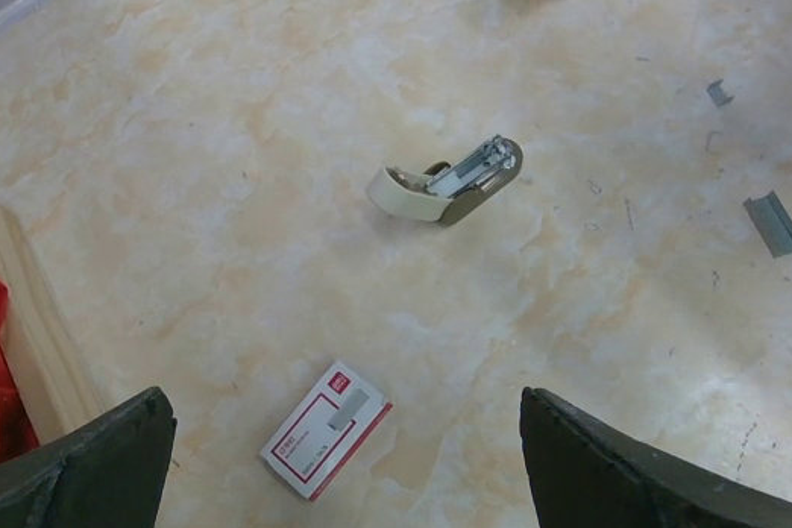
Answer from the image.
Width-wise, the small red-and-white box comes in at 39 mm.
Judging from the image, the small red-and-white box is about 67 mm long.
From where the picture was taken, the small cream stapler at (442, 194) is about 334 mm away.
